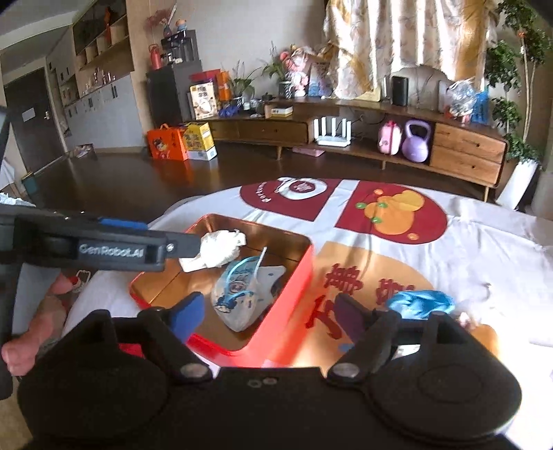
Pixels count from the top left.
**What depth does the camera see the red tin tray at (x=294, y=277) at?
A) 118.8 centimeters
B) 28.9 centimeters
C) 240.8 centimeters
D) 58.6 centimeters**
B) 28.9 centimeters

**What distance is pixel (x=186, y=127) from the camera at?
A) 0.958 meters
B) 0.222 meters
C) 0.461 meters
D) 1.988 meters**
D) 1.988 meters

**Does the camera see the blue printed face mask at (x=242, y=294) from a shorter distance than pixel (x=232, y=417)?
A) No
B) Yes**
A) No

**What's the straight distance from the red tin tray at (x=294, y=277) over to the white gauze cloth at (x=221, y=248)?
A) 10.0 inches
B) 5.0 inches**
B) 5.0 inches

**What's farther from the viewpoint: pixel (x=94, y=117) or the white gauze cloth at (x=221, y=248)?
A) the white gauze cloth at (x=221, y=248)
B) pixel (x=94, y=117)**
B) pixel (x=94, y=117)

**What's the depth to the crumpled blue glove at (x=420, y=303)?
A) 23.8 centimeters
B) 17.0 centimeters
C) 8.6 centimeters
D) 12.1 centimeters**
A) 23.8 centimeters

